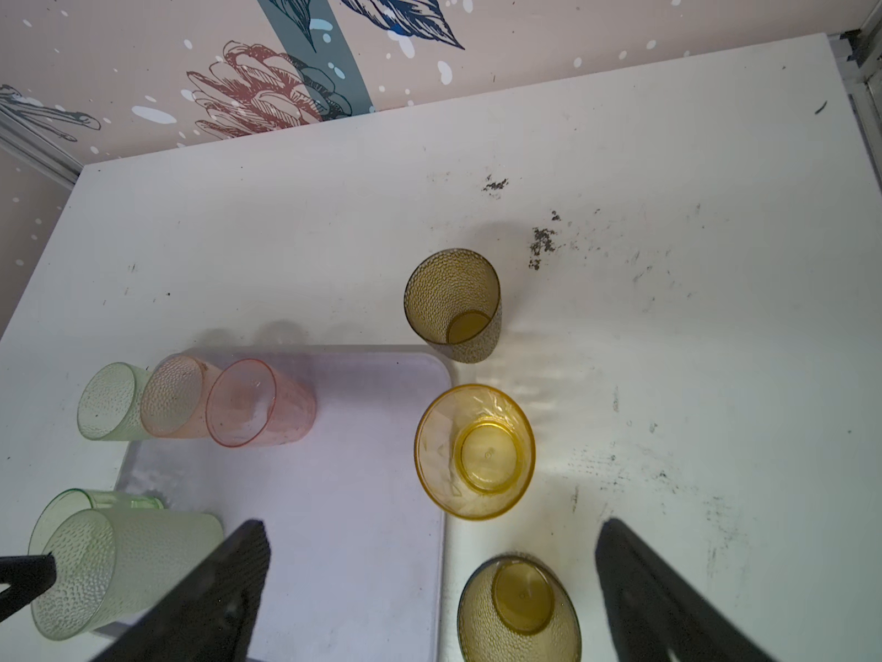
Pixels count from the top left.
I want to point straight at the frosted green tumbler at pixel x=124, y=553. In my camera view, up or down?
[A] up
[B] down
[B]
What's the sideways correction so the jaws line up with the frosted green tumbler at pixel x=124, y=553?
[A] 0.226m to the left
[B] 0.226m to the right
[A]
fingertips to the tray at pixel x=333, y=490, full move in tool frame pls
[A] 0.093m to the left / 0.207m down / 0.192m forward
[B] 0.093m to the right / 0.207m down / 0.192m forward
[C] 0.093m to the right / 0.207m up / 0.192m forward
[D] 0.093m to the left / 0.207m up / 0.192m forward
[A]
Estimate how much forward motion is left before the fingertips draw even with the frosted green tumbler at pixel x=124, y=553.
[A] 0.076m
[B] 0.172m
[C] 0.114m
[C]
